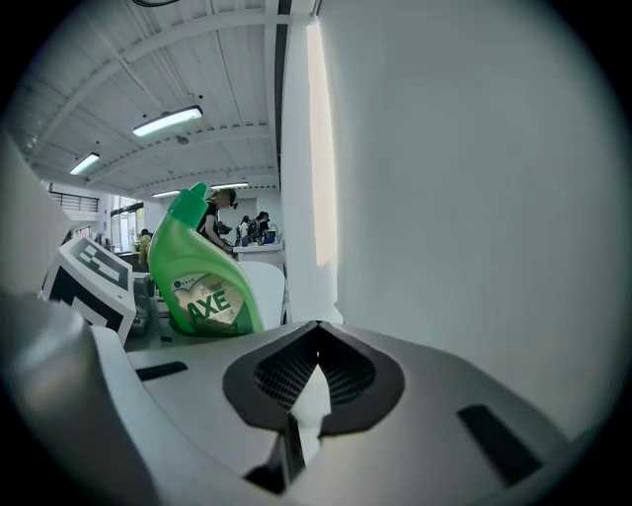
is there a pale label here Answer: yes
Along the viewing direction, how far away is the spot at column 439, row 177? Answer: 134 mm
